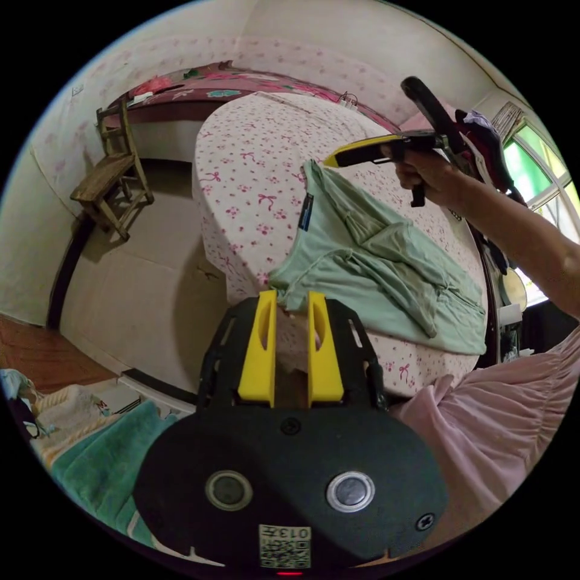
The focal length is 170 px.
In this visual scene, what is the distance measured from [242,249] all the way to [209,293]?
2.527 ft

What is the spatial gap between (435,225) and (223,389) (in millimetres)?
559

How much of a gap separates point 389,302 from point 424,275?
100mm

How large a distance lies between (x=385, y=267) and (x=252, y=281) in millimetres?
163

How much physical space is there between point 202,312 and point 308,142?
830 mm

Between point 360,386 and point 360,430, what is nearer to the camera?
point 360,430

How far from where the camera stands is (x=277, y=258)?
17.4 centimetres

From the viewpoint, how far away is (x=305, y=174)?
226mm

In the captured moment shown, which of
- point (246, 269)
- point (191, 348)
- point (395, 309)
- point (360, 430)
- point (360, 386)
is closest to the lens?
point (360, 430)

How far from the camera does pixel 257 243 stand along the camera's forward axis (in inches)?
6.77

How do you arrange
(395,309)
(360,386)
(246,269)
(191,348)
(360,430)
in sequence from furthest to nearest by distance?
(191,348), (395,309), (246,269), (360,386), (360,430)

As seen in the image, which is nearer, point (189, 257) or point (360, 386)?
point (360, 386)

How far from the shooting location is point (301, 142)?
256 mm

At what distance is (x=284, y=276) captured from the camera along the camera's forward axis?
0.168 m

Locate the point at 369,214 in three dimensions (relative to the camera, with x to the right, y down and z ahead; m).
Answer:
(0.120, -0.129, 0.238)

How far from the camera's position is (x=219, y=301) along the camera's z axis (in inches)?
32.81

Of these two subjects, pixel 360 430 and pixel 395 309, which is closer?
pixel 360 430

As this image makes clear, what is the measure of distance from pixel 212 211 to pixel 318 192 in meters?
0.148

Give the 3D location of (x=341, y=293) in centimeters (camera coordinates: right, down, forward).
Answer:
(5.3, -0.2, 18.5)

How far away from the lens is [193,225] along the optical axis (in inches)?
34.65

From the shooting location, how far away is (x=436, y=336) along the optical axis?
225 millimetres

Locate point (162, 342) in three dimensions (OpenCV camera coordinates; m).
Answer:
(-0.659, 0.237, 0.687)

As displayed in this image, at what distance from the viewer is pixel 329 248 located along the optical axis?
0.644 feet
